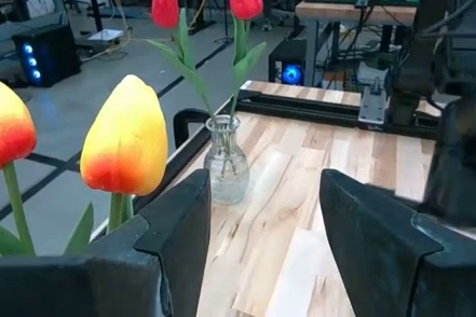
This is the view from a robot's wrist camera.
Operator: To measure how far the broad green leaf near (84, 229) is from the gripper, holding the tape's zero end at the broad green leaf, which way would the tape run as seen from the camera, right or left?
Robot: Right
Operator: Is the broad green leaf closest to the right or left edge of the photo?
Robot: Left
